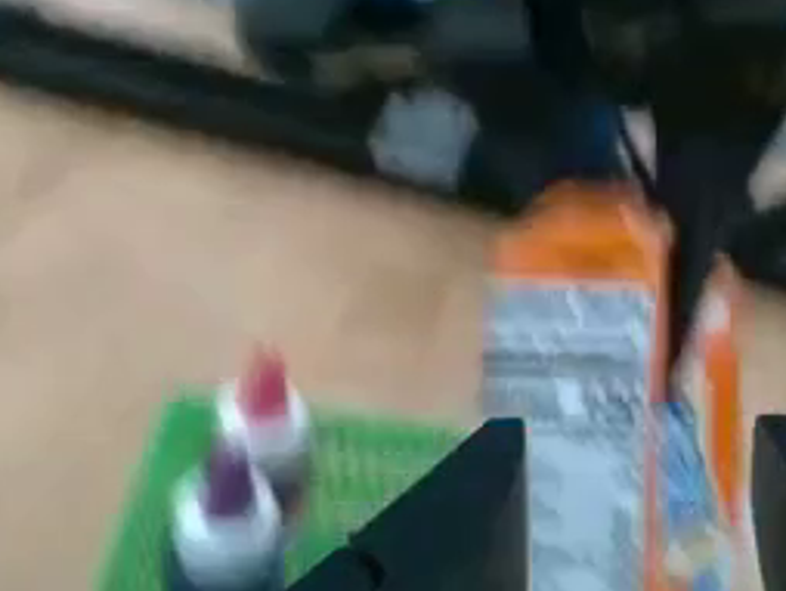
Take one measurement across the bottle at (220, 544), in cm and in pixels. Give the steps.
Physical size ≈ 2.9 cm
Edge pixels: (171, 544), (283, 544)
Apparent size = 283 − 171 = 112 px
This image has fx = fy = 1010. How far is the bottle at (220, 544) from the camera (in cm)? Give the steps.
Distance from the camera = focal length × physical size / apparent size = 1010 × 2.9 / 112 = 26.2 cm
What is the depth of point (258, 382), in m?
0.289
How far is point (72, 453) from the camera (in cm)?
39.1
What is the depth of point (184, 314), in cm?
46.6
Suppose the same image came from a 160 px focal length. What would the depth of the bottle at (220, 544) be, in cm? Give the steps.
Distance from the camera = focal length × physical size / apparent size = 160 × 2.9 / 112 = 4.1 cm
